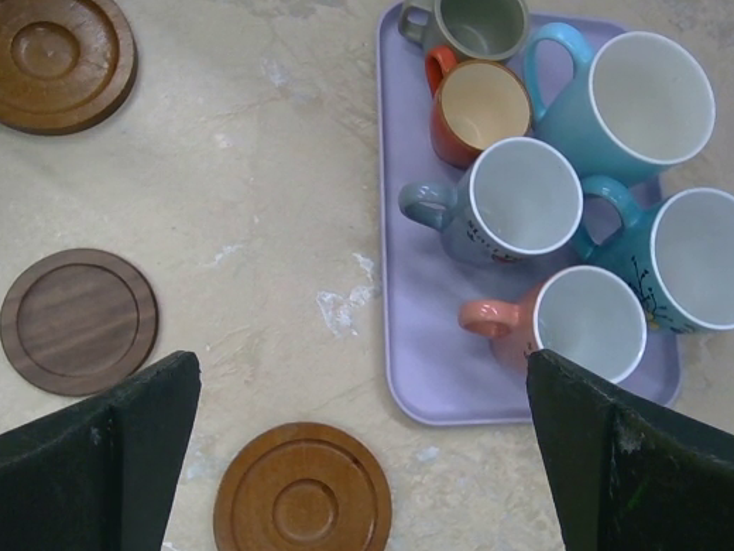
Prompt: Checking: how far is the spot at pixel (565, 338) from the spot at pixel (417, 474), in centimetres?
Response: 13.2 centimetres

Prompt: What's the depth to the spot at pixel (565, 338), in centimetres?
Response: 36.2 centimetres

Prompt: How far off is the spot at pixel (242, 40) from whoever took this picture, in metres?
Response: 0.396 metres

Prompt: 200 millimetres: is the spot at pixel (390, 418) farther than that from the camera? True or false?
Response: True

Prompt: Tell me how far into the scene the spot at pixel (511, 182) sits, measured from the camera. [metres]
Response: 0.343 metres

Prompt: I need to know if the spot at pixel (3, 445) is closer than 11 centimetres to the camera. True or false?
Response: True

